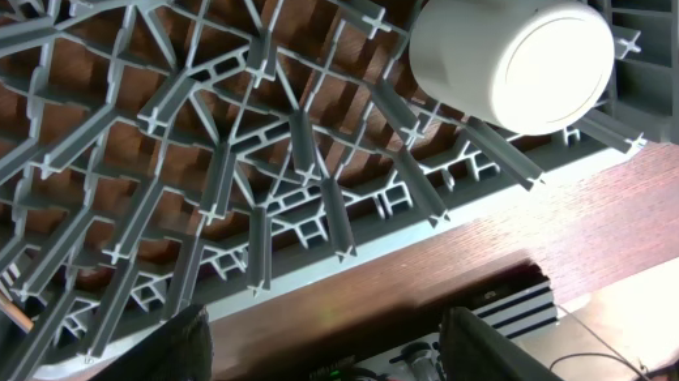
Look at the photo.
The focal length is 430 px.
How far off is the spot at pixel (425, 33) from whoever took this picture (cm)? Return JSON.
Answer: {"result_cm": 22.4}
Camera distance of the spot at pixel (189, 136) (cm)? Return JSON.
Answer: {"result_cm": 26.4}
Which one is more distant from the lens: the spot at pixel (633, 22) or the spot at pixel (609, 236)? Return JSON.
Answer: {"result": "spot at pixel (609, 236)"}
Quick sanity check: the spot at pixel (226, 305) more than 14 centimetres out from the camera? Return JSON.
Answer: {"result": true}
